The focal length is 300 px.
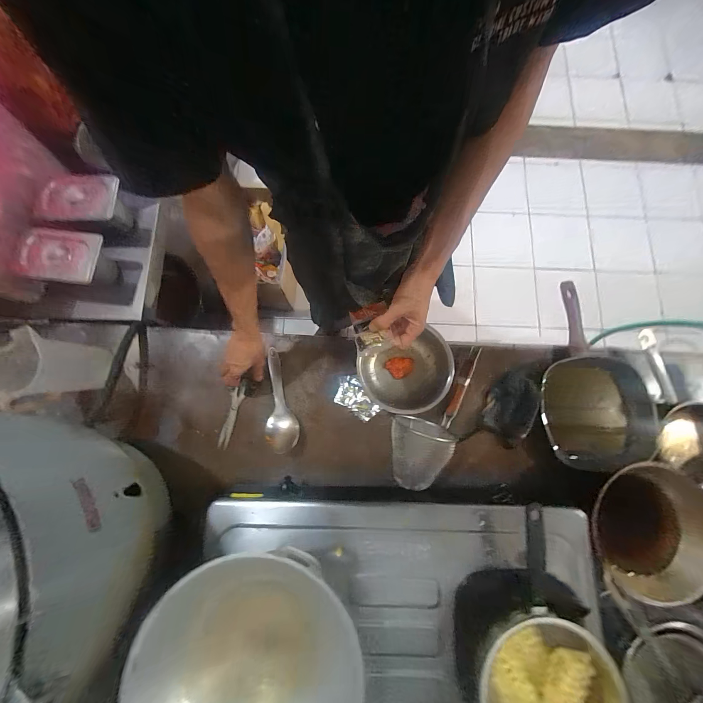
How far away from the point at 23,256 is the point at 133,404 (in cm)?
39.2

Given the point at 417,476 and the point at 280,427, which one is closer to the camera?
the point at 417,476

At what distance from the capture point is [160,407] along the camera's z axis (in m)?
0.68

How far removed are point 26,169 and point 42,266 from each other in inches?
8.45

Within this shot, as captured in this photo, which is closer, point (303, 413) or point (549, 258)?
point (303, 413)

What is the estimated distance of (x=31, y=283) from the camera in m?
0.69

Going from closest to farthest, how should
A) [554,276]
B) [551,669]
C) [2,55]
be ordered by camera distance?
[551,669] → [2,55] → [554,276]

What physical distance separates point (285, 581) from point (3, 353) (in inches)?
25.86

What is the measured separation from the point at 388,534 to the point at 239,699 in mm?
313

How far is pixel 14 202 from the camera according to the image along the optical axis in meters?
0.64

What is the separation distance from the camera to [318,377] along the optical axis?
710 mm

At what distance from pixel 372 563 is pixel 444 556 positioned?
0.425 feet

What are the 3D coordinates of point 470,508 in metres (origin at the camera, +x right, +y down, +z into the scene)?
(0.219, 0.288, 0.544)

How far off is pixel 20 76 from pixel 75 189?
22.2 cm

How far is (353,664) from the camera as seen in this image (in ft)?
1.34

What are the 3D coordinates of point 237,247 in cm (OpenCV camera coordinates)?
(-17.3, -15.6, 44.8)

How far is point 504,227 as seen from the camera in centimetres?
152.0

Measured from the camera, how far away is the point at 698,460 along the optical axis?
66.7cm

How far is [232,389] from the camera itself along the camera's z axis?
699mm

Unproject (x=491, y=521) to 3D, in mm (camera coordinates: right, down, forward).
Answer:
(244, 296, 519)

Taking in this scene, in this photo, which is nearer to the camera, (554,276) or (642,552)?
(642,552)

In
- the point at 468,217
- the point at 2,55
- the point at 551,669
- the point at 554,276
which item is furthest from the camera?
the point at 554,276

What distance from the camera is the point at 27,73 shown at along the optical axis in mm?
632
